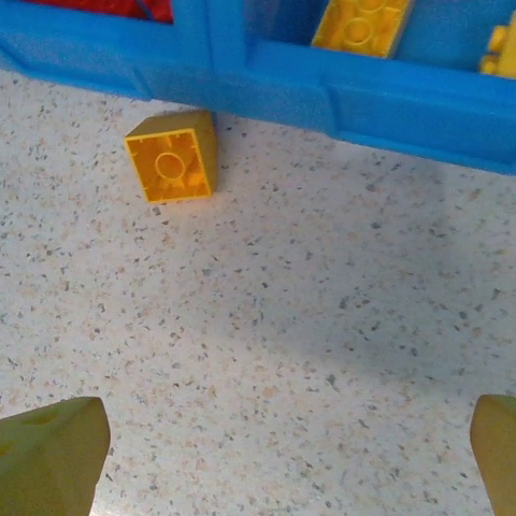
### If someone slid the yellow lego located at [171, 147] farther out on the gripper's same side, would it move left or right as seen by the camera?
left

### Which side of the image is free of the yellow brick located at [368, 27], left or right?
left

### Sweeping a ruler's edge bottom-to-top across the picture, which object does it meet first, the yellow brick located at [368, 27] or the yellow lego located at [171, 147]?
the yellow lego

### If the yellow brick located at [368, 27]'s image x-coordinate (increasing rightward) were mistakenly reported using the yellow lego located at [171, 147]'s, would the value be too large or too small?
too small

